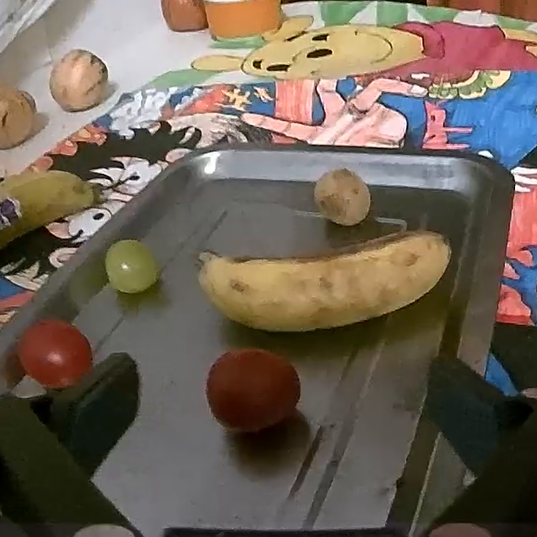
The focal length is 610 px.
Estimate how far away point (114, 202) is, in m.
0.363
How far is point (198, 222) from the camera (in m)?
0.331
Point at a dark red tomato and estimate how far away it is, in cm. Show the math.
Position in the image: (253, 387)
Edges: (205, 391), (300, 391)
Apparent span = 300 - 205 = 95 px
Physical span ≈ 3.3 cm
Depth = focal length × physical span / apparent span = 610 × 3.3 / 95 = 21.2 cm
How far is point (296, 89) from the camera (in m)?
0.422
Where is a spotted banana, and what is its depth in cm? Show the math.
Position in the image: (324, 282)
Edges: (208, 298), (445, 271)
Apparent span = √((445 - 208)² + (298 - 271)²) = 239 px
Physical span ≈ 9.7 cm
Depth = focal length × physical span / apparent span = 610 × 9.7 / 239 = 24.8 cm
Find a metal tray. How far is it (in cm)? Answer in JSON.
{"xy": [478, 228], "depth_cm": 27.3}
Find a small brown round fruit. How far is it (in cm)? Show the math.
Position in the image: (343, 195)
Edges: (342, 168), (342, 226)
Apparent span = 226 - 168 = 58 px
Physical span ≈ 2.8 cm
Depth = focal length × physical span / apparent span = 610 × 2.8 / 58 = 29.4 cm
